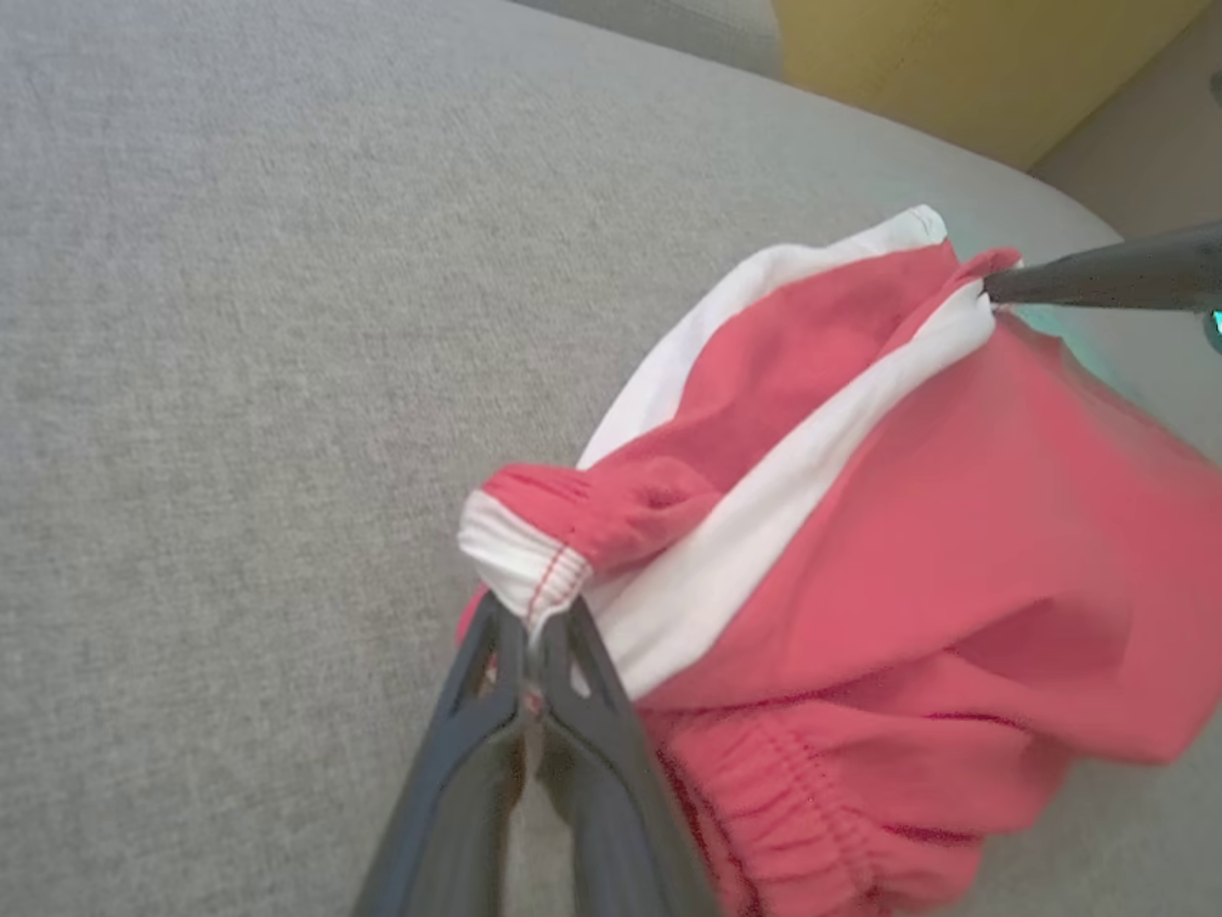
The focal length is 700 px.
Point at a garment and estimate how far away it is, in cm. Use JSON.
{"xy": [901, 549], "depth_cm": 14.5}
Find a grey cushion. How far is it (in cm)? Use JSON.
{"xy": [118, 288], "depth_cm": 13.8}
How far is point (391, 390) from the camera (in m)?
0.15
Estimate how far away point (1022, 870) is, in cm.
17.6
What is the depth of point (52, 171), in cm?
14.6
